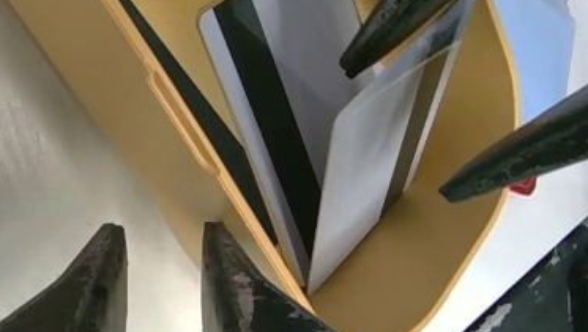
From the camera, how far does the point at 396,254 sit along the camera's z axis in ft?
0.67

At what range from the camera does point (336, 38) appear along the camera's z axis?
195 mm

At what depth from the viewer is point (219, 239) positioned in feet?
0.43

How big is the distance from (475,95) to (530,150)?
0.08m

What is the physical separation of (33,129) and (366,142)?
7.9cm

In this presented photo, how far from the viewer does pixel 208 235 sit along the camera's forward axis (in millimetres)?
134

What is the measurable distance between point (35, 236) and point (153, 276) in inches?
1.43

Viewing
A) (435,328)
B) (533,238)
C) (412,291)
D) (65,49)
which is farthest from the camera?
(533,238)

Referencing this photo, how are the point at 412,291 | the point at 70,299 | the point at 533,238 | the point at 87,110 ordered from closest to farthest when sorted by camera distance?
the point at 70,299 < the point at 87,110 < the point at 412,291 < the point at 533,238

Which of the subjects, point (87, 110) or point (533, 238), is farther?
point (533, 238)

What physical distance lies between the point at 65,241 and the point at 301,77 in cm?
7.6

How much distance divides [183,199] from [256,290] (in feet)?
0.16

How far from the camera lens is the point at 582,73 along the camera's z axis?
1.132ft

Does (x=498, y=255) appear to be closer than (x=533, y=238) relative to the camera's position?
Yes

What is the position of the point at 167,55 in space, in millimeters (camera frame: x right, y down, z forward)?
(-30, -26, 156)

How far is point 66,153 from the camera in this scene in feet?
0.50

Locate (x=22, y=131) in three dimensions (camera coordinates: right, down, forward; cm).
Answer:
(-6.1, -0.8, 14.5)

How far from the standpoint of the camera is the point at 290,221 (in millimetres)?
188

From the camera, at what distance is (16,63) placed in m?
0.14

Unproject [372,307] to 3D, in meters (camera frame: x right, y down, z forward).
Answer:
(0.020, 0.038, 0.190)

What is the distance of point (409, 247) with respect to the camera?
20.6cm

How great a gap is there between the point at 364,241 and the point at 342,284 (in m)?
0.02

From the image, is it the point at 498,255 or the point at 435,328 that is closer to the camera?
the point at 435,328
